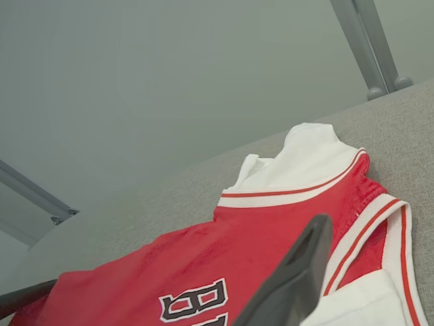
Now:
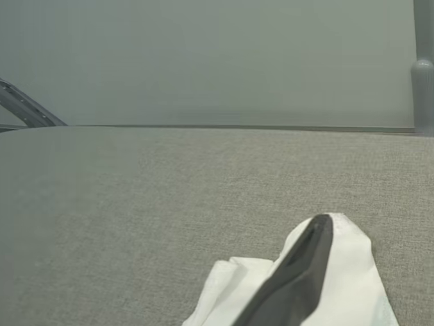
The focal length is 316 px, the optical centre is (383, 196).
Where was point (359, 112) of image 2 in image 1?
hidden
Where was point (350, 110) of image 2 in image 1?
hidden
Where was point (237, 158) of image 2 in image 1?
[252, 143]
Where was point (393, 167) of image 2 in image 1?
[346, 110]
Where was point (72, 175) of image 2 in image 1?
[148, 190]
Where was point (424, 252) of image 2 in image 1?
[366, 126]
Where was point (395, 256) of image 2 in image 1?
[350, 134]
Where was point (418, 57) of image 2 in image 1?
[369, 88]
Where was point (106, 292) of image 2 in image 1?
[182, 215]
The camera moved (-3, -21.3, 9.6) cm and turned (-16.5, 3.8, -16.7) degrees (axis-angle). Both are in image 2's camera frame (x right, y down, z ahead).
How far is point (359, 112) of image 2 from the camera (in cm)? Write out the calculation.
Match in image 1: hidden, so can't triangulate
Depth ≈ 62.5 cm
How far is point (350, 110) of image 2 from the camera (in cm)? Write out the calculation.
Match in image 1: hidden, so can't triangulate
Depth ≈ 62.3 cm
